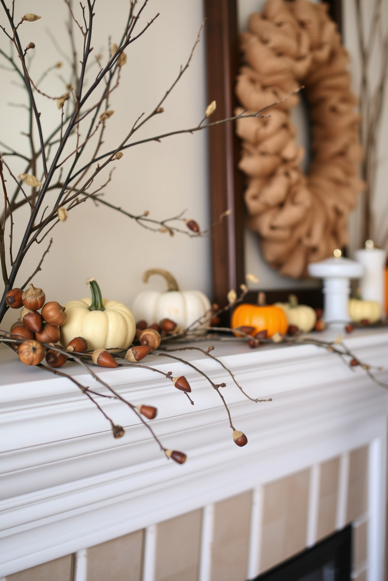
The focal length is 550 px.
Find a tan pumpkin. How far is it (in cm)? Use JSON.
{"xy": [298, 314], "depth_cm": 86.7}
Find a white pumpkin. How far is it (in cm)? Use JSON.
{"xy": [171, 303], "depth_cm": 74.9}
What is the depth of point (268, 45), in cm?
87.7
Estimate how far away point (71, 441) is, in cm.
53.4
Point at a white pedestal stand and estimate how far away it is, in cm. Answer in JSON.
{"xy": [336, 286], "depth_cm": 96.4}
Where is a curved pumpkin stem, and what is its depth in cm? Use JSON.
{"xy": [163, 274], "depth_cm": 78.3}
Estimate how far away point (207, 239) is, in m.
0.911
